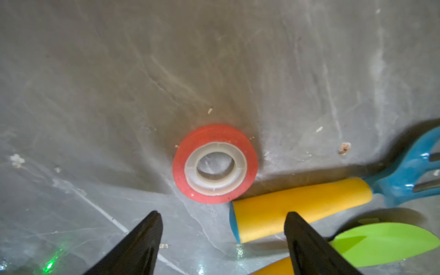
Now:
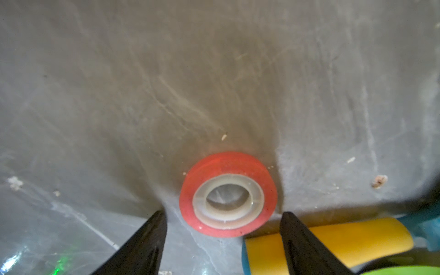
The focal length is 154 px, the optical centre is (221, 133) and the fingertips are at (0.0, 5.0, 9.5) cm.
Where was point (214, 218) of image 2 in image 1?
[204, 186]
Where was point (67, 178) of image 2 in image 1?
[68, 155]
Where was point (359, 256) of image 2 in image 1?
[329, 207]
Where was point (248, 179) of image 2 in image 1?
[232, 147]
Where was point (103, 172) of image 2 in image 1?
[101, 147]
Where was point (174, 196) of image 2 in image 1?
[167, 168]
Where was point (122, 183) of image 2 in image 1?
[119, 158]
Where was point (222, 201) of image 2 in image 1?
[211, 172]
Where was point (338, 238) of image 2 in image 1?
[312, 194]
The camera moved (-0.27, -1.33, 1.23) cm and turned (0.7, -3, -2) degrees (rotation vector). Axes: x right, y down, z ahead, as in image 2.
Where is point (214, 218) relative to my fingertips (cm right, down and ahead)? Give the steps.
Match in image 1: (204, 186)
Lens distortion: small
Without the rotation = (204, 186) rotated by (-0.7, 3, 2) degrees = (210, 187)
Disparity in y = 187 - 218 = -31 px
Pixels from centre = 187 - 133 = 54 px
Depth = (focal length * move down - pixels from centre * move ahead) / disparity = (154 * (-1.33) - 54 * 1.23) / (-31) = (-204.82 - 66.42) / (-31) = -271.24 / (-31) = 8.7 cm
Right of the camera: about -0.4 cm
Down from the camera: about 4.5 cm
From the fingertips = (right, down, depth) - fingertips = (-0.4, 4.5, 8.7) - (0.0, 5.0, 9.5) = (-0.4, -0.5, -0.8) cm
Would closing now pinch that exact spot? yes
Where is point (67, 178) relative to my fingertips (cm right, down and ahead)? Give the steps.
Match in image 1: (68, 155)
Lens distortion: small
Without the rotation = (68, 155) rotated by (-0.7, 3, 2) degrees = (82, 151)
Disparity in y = 151 - 178 = -27 px
Pixels from centre = 151 - 133 = 18 px
Depth = (focal length * move down - pixels from centre * move ahead) / disparity = (154 * (-1.33) - 18 * 1.23) / (-27) = (-204.82 - 22.14) / (-27) = -226.96 / (-27) = 8.4 cm
Right of the camera: about -8.4 cm
Down from the camera: about 2.3 cm
From the fingertips = (right, down, depth) - fingertips = (-8.4, 2.3, 8.4) - (0.0, 5.0, 9.5) = (-8.4, -2.7, -1.1) cm
Would closing now pinch that exact spot? no
